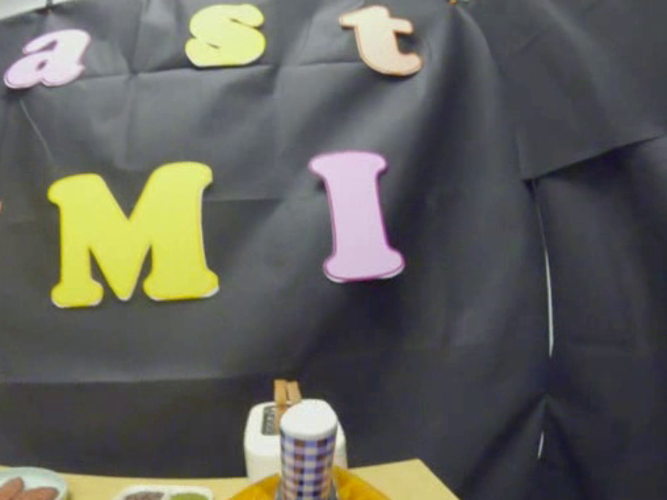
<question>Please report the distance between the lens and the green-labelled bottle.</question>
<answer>I don't see a green-labelled bottle.</answer>
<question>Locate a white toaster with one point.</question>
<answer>x=265, y=441</answer>
